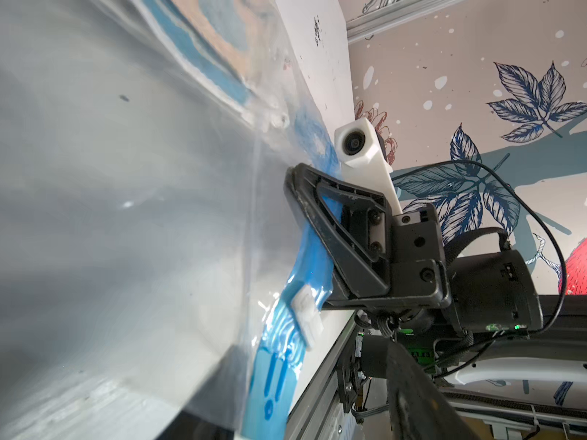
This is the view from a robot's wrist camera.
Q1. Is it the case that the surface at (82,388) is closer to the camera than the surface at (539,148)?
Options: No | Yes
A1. Yes

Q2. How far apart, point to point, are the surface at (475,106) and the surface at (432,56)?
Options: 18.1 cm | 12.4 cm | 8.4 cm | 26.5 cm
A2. 18.1 cm

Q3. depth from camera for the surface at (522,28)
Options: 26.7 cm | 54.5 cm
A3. 54.5 cm

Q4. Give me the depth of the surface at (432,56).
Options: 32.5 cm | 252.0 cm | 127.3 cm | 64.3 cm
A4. 64.3 cm

